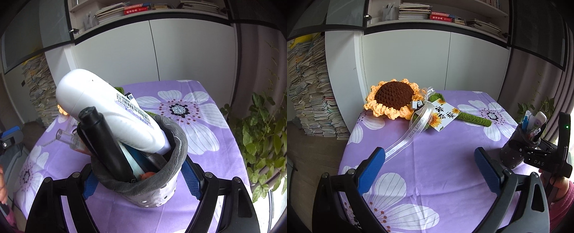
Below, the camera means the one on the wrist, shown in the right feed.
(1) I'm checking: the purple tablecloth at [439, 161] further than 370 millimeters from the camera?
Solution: No
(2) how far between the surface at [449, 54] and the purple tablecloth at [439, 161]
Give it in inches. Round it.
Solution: 24 inches
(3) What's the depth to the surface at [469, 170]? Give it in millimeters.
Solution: 206 millimeters
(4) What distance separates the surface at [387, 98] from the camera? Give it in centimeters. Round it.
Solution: 30 centimeters
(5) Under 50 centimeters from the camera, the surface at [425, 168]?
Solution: Yes
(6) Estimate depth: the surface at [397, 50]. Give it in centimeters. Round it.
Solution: 52 centimeters
